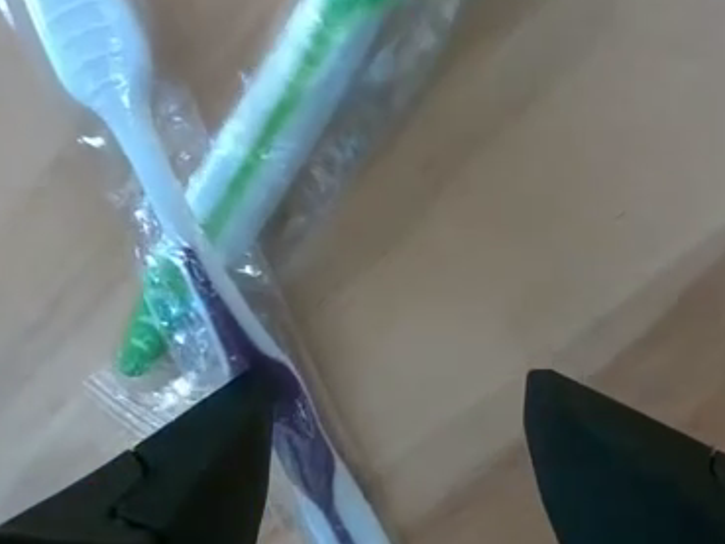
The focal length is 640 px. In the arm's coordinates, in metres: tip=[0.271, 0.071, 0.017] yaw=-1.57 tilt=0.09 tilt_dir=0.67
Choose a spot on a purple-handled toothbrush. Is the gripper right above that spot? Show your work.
Purple-handled toothbrush: at (315, 476)
Going straight down, the gripper lands at: (393, 372)
Gap right in the image ≈ -0.016 m
Gap up in the image ≈ -0.024 m
Image right, in the arm's axes = (cos(yaw), sin(yaw)) = (cos(-1.57), sin(-1.57)) = (0.001, -1.000)
Image up, in the arm's axes = (-sin(yaw), cos(yaw)) = (1.000, 0.001)
Move = gap right * image right + gap up * image up = -0.016 * (0.001, -1.000) + (-0.024) * (1.000, 0.001) = (-0.024, 0.016) m
New position = tip + move = (0.271, 0.071) + (-0.024, 0.016) = (0.247, 0.087) m
Length of the move = sqrt((-0.024)^2 + 0.016^2) = 0.029 m
Lined up (within 0.02 m)? 0.029 >= 0.02, so no
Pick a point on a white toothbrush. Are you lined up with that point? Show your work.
White toothbrush: at (87, 34)
Going straight down, the gripper lands at: (393, 372)
Gap right in the image ≈ -0.049 m
Gap up in the image ≈ 0.061 m
Image right, in the arm's axes = (cos(yaw), sin(yaw)) = (cos(-1.57), sin(-1.57)) = (0.001, -1.000)
Image up, in the arm's axes = (-sin(yaw), cos(yaw)) = (1.000, 0.001)
Move = gap right * image right + gap up * image up = -0.049 * (0.001, -1.000) + 0.061 * (1.000, 0.001) = (0.061, 0.049) m
New position = tip + move = (0.271, 0.071) + (0.061, 0.049) = (0.332, 0.120) m
Length of the move = sqrt(0.061^2 + 0.049^2) = 0.078 m
Lined up (within 0.02 m)? 0.078 >= 0.02, so no
